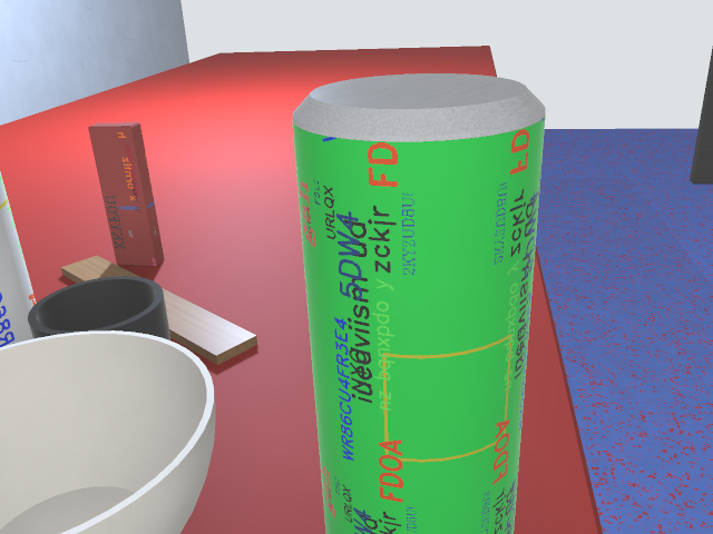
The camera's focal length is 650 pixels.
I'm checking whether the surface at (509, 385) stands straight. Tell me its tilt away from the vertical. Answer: 0°
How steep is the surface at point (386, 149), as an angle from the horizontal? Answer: 90°
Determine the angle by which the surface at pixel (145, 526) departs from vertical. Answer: 11°
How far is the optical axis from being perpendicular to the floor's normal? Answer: 24°
